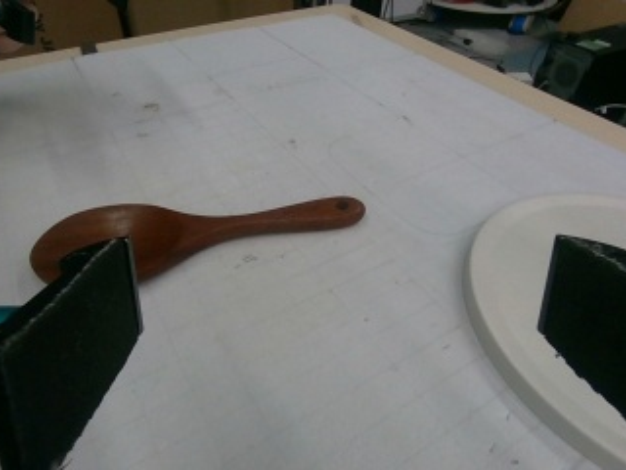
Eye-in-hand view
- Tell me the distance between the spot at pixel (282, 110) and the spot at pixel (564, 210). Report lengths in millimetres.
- 260mm.
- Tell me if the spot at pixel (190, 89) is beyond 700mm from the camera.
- No.
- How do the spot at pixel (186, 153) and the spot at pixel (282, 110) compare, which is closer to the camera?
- The spot at pixel (186, 153).
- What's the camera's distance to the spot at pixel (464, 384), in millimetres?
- 212mm.
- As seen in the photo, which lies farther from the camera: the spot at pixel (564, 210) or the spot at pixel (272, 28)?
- The spot at pixel (272, 28).
